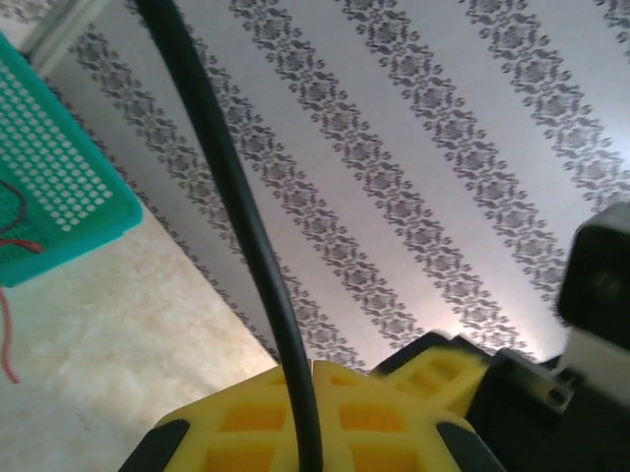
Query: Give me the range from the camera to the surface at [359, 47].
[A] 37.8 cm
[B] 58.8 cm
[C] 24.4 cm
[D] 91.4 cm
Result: [B]
